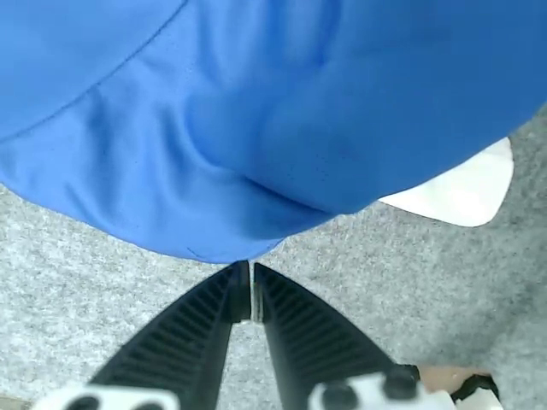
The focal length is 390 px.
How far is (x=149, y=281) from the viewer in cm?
22.1

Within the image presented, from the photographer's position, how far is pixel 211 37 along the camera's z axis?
0.122 meters

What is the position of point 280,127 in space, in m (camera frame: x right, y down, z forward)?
(0.002, -0.022, 0.110)

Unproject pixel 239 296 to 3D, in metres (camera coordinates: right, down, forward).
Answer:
(-0.010, 0.028, 0.118)

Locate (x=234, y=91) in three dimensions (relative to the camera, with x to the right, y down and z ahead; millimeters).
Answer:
(-12, -37, 127)

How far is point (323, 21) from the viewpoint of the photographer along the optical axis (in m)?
0.100

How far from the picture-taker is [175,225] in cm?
14.3

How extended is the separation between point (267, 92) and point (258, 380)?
199 millimetres

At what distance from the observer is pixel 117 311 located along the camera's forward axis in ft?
0.747

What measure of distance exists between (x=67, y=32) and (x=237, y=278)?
95 millimetres

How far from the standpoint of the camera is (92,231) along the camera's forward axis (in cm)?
20.7

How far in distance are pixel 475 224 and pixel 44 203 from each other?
0.593ft

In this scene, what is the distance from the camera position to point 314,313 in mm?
103

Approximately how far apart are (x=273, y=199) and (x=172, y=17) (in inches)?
2.57

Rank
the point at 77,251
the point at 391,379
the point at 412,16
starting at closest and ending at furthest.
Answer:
the point at 391,379
the point at 412,16
the point at 77,251

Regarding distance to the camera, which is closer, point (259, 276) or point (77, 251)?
point (259, 276)

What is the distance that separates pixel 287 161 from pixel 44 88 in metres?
0.084

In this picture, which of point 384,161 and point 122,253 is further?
point 122,253

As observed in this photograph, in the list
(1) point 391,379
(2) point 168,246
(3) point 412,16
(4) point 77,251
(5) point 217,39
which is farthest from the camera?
(4) point 77,251

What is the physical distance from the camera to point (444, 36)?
10.2 cm

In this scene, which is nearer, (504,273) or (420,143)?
(420,143)

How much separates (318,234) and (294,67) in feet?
0.379

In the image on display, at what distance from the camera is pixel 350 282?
0.221 m
